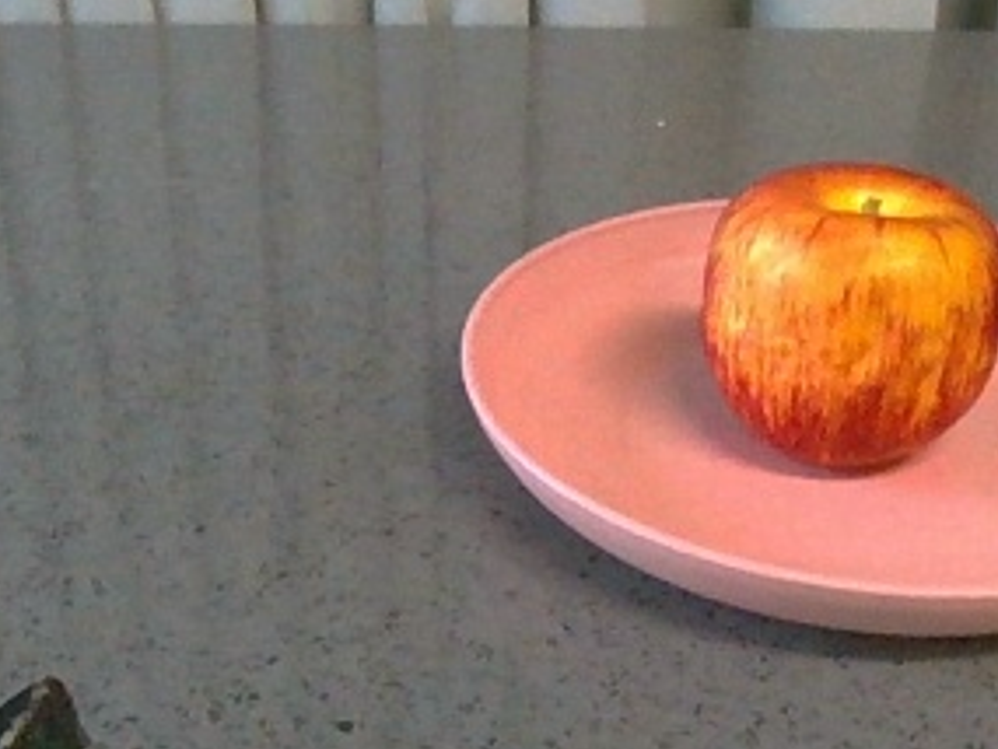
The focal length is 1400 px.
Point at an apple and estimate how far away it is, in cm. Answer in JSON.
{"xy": [852, 313], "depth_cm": 30.3}
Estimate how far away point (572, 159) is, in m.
0.552
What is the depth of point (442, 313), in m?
0.426
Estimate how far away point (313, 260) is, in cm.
46.1
